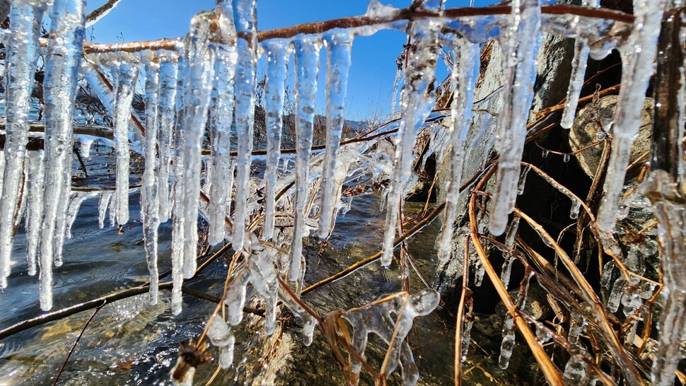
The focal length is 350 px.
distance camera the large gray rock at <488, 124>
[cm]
96.7
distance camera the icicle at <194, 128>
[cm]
34.0
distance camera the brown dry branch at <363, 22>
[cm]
31.3
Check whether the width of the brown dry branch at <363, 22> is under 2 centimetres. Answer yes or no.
yes
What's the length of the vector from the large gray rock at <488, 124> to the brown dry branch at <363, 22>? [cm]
75.8
